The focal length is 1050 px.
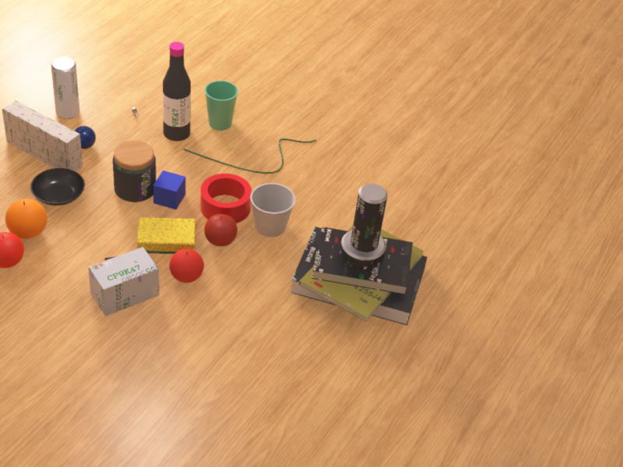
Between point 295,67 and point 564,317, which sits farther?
point 295,67

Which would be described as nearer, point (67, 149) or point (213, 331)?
point (213, 331)

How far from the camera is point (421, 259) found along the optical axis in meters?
2.068

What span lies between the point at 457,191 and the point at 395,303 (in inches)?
16.08

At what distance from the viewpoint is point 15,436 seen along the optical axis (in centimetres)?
173.7

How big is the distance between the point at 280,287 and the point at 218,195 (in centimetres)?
28.5

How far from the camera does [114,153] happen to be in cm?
211.0

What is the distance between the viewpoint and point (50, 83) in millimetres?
2421

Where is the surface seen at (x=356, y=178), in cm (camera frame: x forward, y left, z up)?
(227.9, -9.7, 11.9)

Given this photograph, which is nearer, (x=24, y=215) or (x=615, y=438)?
(x=615, y=438)

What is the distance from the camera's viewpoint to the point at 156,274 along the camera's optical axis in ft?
6.372

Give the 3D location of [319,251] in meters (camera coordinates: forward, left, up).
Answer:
(2.010, -0.016, -0.035)

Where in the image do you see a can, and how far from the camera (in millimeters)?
(368, 217), 1901 millimeters

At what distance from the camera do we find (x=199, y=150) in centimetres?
229.9

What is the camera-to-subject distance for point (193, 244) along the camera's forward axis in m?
2.052

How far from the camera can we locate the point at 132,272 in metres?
1.922

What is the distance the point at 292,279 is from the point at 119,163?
0.427 m

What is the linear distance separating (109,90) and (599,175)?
113.4 cm
